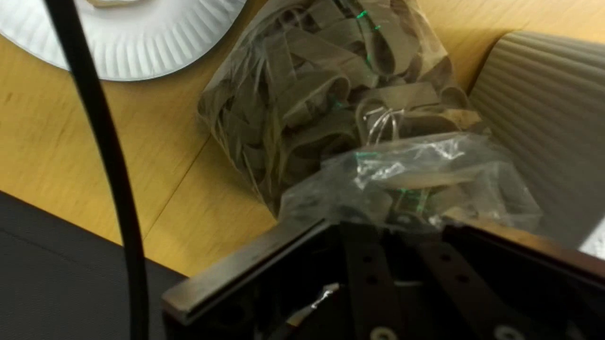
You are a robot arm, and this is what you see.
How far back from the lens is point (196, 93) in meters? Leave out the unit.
0.288
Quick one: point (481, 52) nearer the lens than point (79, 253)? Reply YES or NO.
YES
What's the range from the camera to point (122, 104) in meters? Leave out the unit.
0.295
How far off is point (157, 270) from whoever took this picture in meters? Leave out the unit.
0.394
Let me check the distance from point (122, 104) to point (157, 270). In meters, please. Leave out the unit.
0.197
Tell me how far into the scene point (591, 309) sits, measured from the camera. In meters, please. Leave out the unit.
0.086
